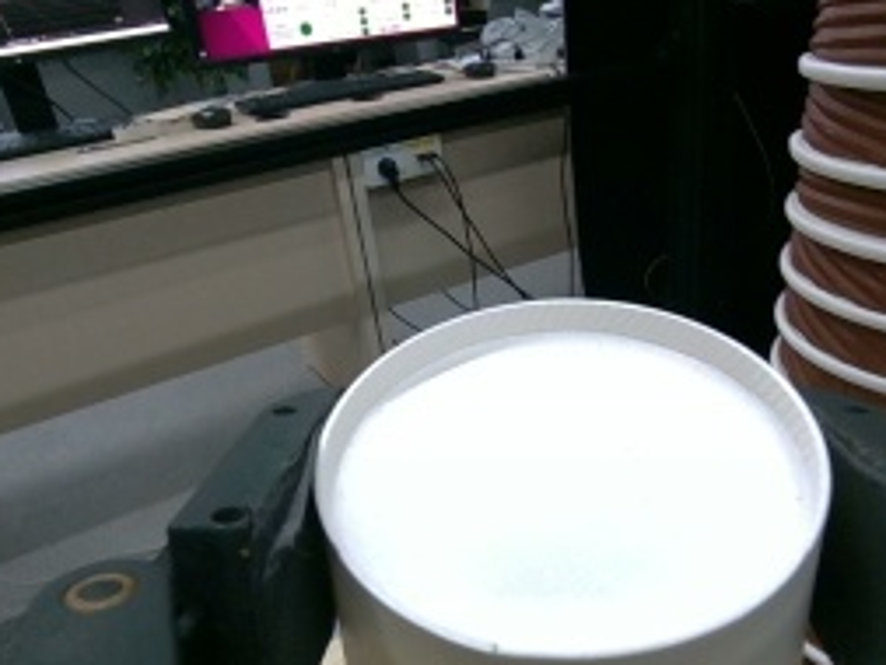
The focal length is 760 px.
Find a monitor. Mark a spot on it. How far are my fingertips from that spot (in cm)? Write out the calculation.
Where the fingertips would meet: pixel (565, 436), depth ~ 11.4 cm
Monitor: pixel (267, 12), depth ~ 155.6 cm
Ahead = object depth - fingertip depth = 155.6 - 11.4 = 144.2 cm
Right of the fingertips ~ -48.8 cm
Down from the fingertips ~ -77.9 cm
Straight-line distance = sqrt(ahead**2 + right**2 + down**2) = sqrt(144.2**2 + (-48.8)**2 + (-77.9)**2) = 171.0 cm
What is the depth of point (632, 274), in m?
1.464
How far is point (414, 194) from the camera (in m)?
1.532
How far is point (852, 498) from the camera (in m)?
0.082
